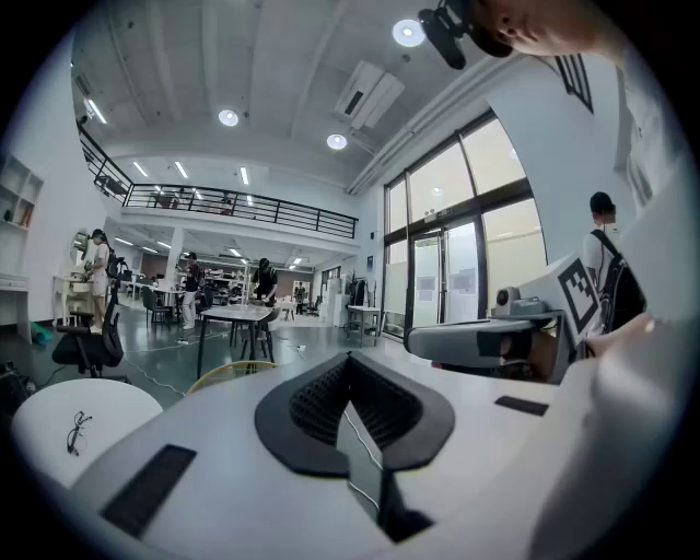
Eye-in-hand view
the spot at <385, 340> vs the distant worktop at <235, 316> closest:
the distant worktop at <235, 316>
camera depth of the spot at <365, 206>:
5.15 meters
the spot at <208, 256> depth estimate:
5.39 meters
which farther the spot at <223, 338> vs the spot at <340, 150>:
the spot at <340, 150>
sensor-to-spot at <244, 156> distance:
3.71 meters
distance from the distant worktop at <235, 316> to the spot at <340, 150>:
5.30 meters
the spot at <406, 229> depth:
3.77 meters
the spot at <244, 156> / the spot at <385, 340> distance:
6.29 meters
